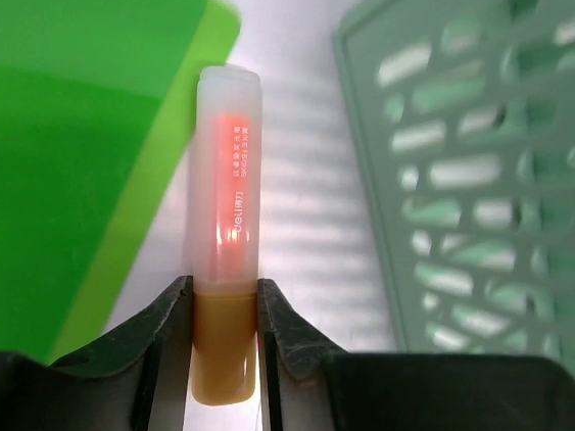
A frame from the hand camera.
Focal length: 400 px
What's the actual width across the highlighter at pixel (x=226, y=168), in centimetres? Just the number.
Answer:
2.2
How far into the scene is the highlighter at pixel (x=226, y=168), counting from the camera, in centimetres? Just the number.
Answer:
12.5
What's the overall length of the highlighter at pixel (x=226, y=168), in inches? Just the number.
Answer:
4.3
